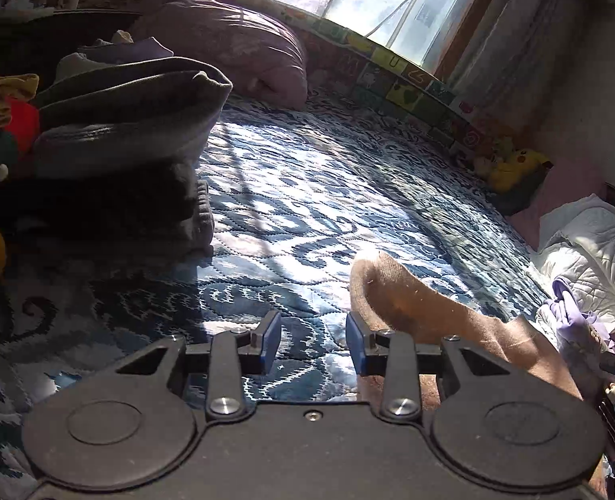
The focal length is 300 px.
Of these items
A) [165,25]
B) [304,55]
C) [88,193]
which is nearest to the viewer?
[88,193]

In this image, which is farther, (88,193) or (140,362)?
(88,193)

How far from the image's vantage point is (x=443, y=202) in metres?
0.886

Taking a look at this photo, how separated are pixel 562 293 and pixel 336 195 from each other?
555 mm

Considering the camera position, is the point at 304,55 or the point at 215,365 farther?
the point at 304,55

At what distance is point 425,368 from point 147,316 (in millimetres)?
210

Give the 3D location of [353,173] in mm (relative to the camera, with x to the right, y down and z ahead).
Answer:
(109, -182, 695)

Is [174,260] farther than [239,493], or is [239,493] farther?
[174,260]

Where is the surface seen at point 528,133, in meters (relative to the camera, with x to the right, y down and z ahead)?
(1.410, -0.747, 1.417)

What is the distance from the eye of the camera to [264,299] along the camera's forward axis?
285 mm

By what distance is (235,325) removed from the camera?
0.813 ft

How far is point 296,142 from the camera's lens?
0.706 m

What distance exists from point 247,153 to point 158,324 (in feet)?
1.326

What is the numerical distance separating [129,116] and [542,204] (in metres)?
1.570

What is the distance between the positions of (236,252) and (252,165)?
240mm

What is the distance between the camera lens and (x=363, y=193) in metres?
0.610

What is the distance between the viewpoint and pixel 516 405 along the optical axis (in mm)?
51

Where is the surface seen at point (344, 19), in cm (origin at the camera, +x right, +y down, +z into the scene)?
(17.6, -114.8, 116.0)

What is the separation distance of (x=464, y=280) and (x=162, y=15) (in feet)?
3.700

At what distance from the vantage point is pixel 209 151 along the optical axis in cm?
48.5

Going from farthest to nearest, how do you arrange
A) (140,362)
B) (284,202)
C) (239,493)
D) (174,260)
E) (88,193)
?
(284,202) → (174,260) → (88,193) → (140,362) → (239,493)

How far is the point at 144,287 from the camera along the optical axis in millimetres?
231

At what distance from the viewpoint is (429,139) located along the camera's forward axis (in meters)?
1.555
